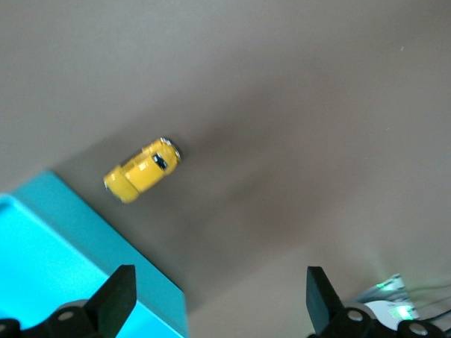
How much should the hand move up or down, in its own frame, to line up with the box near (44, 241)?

Down: 0.077 m

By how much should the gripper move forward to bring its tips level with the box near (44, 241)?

0.253 m

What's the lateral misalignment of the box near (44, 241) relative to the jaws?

Left: 0.280 m

